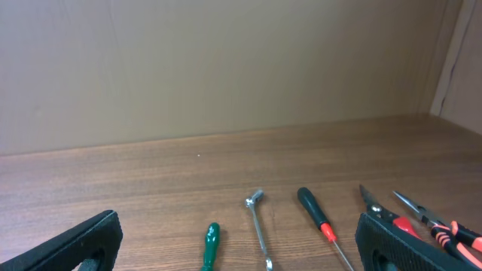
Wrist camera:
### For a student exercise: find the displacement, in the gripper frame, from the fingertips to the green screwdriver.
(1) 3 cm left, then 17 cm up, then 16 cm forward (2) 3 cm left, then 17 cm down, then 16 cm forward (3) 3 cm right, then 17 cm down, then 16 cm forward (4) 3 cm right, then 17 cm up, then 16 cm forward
(2)

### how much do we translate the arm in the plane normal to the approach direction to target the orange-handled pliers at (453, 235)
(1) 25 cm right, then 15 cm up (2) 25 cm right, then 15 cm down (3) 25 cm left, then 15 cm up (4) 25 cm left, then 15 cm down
(2)

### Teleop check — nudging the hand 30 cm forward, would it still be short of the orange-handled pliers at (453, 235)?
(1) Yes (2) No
(2)

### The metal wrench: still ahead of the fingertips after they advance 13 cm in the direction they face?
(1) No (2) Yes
(2)

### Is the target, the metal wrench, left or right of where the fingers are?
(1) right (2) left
(1)

